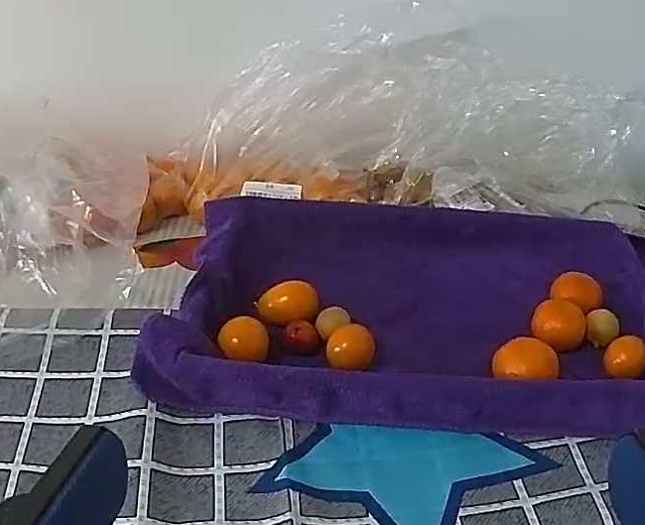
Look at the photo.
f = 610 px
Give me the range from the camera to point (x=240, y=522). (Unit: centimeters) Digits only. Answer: 29.7
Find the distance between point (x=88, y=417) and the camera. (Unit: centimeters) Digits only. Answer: 35.4
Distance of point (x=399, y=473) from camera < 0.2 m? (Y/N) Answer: N.
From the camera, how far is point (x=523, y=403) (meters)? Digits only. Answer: 0.338
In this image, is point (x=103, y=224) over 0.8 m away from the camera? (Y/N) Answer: N.
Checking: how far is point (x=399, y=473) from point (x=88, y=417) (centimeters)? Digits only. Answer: 19.2
